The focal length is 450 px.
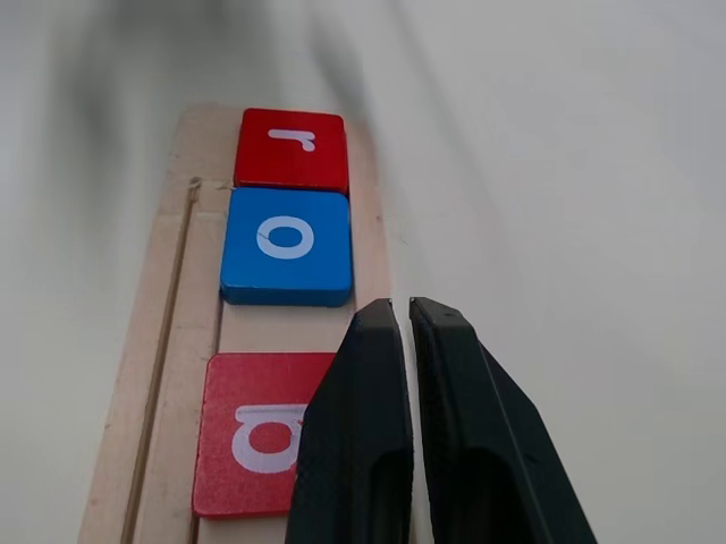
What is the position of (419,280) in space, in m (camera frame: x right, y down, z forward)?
(0.018, 0.002, 0.133)

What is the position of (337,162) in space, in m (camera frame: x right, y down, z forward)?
(-0.005, -0.032, 0.129)

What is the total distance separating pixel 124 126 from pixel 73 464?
0.104 metres

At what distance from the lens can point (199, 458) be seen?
82 mm

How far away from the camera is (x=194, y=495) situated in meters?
0.079

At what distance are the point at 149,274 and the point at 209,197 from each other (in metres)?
0.027

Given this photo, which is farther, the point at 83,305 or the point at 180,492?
the point at 83,305

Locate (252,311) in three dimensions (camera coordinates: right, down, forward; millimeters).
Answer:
(-25, 9, 106)

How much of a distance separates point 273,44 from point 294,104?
0.126 feet

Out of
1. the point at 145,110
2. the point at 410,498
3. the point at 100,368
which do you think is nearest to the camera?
the point at 410,498

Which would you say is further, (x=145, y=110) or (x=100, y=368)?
(x=145, y=110)

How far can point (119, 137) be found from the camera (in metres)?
0.145

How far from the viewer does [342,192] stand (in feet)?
0.404

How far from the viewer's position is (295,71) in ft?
0.577

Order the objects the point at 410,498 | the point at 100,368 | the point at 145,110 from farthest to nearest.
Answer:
the point at 145,110, the point at 100,368, the point at 410,498

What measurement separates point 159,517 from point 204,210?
7.2 cm

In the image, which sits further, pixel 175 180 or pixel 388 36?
pixel 388 36

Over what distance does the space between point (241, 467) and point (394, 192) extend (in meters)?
0.099

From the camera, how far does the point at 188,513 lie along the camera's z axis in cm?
8.1

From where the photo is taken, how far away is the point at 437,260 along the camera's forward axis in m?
0.137

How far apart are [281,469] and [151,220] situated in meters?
0.086

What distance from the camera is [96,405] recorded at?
0.345 ft

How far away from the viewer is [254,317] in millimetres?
105
